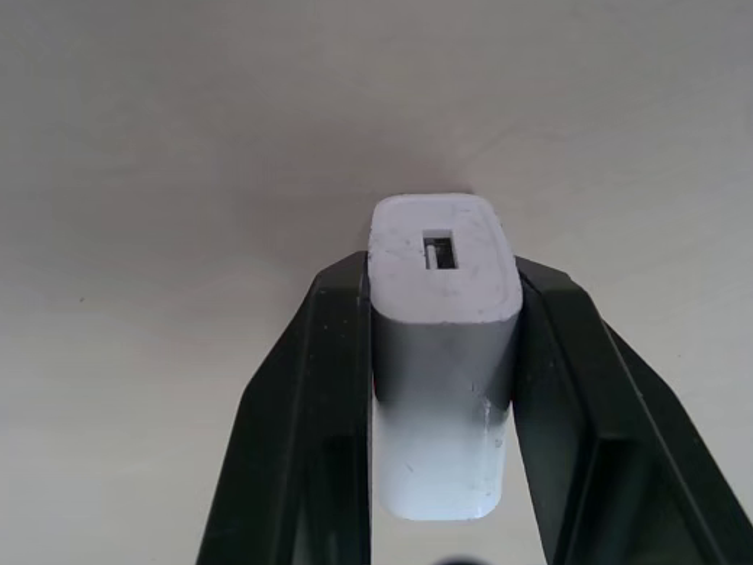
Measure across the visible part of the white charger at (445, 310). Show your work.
Physical size ≈ 5.8 cm
Edges: (445, 194), (445, 520)
Apparent size = 520 - 194 = 326 px
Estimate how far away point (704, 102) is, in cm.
9.5
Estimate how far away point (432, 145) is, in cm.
9.9
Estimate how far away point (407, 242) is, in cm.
8.8
